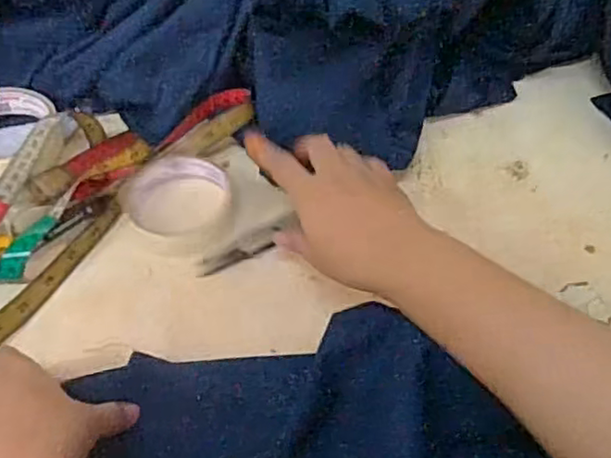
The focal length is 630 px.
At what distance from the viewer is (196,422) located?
1.196 ft

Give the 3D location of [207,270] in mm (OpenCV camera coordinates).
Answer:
(-71, 31, 463)

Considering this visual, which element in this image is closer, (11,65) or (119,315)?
(119,315)

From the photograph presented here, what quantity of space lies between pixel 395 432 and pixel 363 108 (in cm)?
25.2

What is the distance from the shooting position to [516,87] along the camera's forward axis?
22.67 inches

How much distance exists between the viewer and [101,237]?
48.4 centimetres

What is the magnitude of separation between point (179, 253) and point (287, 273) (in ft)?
0.28

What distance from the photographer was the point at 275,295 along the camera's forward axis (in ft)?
1.45

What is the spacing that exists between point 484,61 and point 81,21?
0.35m

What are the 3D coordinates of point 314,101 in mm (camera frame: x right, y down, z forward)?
(7, -101, 499)

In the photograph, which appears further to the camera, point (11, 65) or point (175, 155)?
point (11, 65)

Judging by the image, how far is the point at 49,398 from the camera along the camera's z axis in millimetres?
339

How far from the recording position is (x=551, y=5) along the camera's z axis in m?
0.55

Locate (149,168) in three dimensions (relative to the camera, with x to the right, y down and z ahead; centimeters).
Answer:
(-12.5, -4.8, 51.2)

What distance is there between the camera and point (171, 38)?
54.9cm

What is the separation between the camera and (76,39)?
561 millimetres

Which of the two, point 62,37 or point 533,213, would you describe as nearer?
point 533,213

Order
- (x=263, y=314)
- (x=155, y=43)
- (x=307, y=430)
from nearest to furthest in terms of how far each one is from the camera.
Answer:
(x=307, y=430), (x=263, y=314), (x=155, y=43)

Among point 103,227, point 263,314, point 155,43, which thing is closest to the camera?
point 263,314

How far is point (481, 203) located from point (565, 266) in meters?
0.08

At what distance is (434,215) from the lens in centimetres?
49.9

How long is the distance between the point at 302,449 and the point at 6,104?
39.2 centimetres

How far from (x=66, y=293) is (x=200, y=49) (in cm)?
23.2
